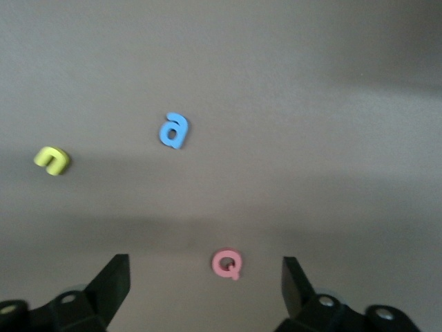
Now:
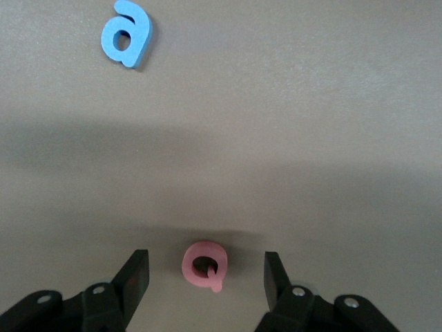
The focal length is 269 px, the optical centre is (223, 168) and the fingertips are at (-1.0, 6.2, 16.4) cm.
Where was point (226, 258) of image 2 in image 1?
[242, 256]
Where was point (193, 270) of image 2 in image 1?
[219, 266]
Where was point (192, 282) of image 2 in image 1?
[219, 274]
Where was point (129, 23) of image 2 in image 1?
[175, 125]
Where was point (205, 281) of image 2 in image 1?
[227, 273]
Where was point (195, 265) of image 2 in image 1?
[220, 263]
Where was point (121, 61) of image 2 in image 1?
[171, 145]
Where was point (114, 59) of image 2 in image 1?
[167, 145]
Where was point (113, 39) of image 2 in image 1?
[166, 133]
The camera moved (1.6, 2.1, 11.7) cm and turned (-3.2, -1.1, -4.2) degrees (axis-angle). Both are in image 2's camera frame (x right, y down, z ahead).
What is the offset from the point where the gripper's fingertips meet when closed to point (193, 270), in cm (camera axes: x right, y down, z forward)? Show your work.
Match in image 1: (219, 266)
Lens distortion: small
With the camera's turn undone = (219, 266) rotated by (3.2, 1.1, 4.2) degrees = (218, 249)
Disparity in x = 218 − 193 = 25 px
Pixels from centre = 218 − 223 = -5 px
Depth = (focal length × move right − pixels from centre × move ahead) ÷ disparity = (269 × 1.6 − (-5) × 11.7) ÷ 25 = (430.4 − (-58.5)) ÷ 25 = 488.9 ÷ 25 = 19.6 cm
Right of the camera = (x − centre x) × depth ÷ focal length = (193 − 223) × 19.6 ÷ 269 = -2.2 cm
Down from the camera = (y − centre y) × depth ÷ focal length = (270 − 168) × 19.6 ÷ 269 = 7.4 cm
From the fingertips = (right, down, depth) − fingertips = (-2.2, 7.4, 19.6) − (-1.0, 6.2, 16.4) = (-1.2, 1.2, 3.2) cm
Would closing now pinch that exact spot? no
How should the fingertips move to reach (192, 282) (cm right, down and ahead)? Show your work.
Match in image 1: (219, 274)
Lens distortion: small, but the shift is too small to rely on once the turn is undone
Estimated depth ≈ 18.4 cm
Right of the camera = (x − centre x) × depth ÷ focal length = (192 − 223) × 18.4 ÷ 269 = -2.1 cm
Down from the camera = (y − centre y) × depth ÷ focal length = (282 − 168) × 18.4 ÷ 269 = 7.8 cm
From the fingertips = (right, down, depth) − fingertips = (-2.1, 7.8, 18.4) − (-1.0, 6.2, 16.4) = (-1.1, 1.6, 2.0) cm
Would closing now pinch that exact spot? no
